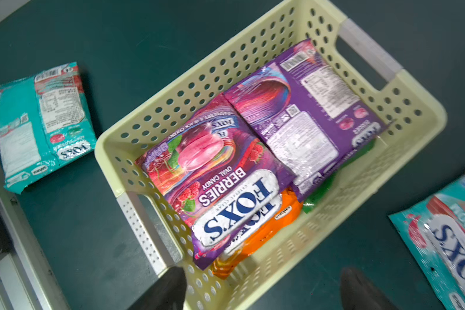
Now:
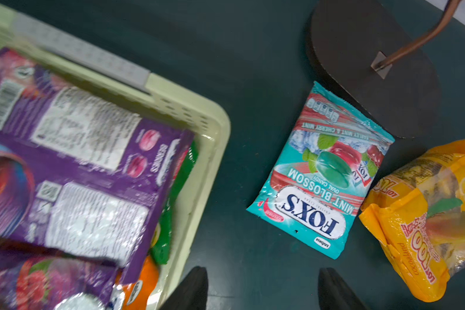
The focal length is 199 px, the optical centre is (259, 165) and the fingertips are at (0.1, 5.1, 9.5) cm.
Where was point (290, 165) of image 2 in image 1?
[455, 200]
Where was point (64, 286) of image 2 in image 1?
[268, 162]
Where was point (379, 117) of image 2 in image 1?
out of view
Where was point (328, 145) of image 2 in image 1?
out of view
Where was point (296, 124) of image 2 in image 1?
out of view
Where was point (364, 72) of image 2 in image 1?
out of view
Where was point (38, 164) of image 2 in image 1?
[296, 94]
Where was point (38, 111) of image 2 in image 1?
[310, 69]
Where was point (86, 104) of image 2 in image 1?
[335, 77]
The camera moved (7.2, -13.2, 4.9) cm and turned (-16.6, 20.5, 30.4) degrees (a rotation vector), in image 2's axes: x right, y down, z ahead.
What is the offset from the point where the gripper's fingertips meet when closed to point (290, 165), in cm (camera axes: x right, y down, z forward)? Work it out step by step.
Match in image 1: (455, 200)
Lens distortion: small
Corrected for the turn = (455, 200) rotated by (16.6, -20.5, -30.4) degrees = (335, 73)
Disparity in y = 73 - 165 = -92 px
Pixels from centre = 73 - 165 = -92 px
Depth = (focal length * move down - pixels from centre * move ahead) / disparity = (199 * (-13.2) - (-92) * 4.9) / (-92) = (-2626.8 - (-450.8)) / (-92) = -2176 / (-92) = 23.7 cm
Right of the camera = (x - centre x) * depth / focal length = (290 - 259) * 23.7 / 199 = 3.7 cm
Down from the camera = (y - centre y) * depth / focal length = (165 - 165) * 23.7 / 199 = 0.0 cm
Offset = (right, down, depth) - fingertips = (3.7, 0.0, 23.7) - (0.1, 5.1, 9.5) = (3.6, -5.1, 14.2) cm
Would the fingertips close on that exact spot? no
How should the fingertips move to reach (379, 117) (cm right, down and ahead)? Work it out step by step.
Match in image 1: out of view, so can't triangulate
Estimated depth ~ 26.2 cm
Right of the camera ~ 15.7 cm
Down from the camera ~ -6.0 cm
Offset = (right, down, depth) - fingertips = (15.7, -6.0, 26.2) - (0.1, 5.1, 9.5) = (15.6, -11.1, 16.7) cm
Would the fingertips close on that exact spot? no
